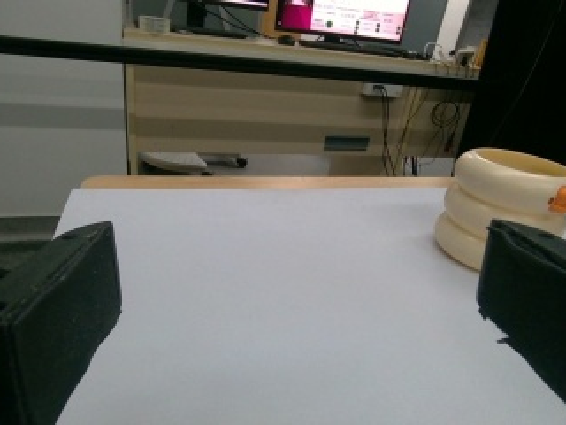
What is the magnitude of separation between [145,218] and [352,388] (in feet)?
0.817

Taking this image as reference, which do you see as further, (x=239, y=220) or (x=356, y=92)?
(x=356, y=92)

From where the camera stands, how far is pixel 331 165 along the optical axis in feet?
5.681

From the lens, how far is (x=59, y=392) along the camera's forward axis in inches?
2.50

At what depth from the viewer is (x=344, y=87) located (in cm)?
156.1

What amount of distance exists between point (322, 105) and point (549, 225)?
1308 mm

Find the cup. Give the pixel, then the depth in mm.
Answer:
(510,204), 337 mm

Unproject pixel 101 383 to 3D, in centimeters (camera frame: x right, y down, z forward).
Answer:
(-10.0, 9.4, 20.4)

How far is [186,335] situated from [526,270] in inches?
8.26

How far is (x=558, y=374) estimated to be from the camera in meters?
0.076

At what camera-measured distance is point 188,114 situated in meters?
1.411

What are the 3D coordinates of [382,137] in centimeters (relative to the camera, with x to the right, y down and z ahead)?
(43.8, -33.2, 173.0)

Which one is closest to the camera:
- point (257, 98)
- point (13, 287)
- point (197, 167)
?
point (13, 287)

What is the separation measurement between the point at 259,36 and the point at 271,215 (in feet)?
4.910

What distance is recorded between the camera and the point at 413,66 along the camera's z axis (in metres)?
1.516

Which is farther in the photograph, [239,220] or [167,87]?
[167,87]

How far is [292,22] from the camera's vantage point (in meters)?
1.684

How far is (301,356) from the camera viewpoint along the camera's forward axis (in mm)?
244
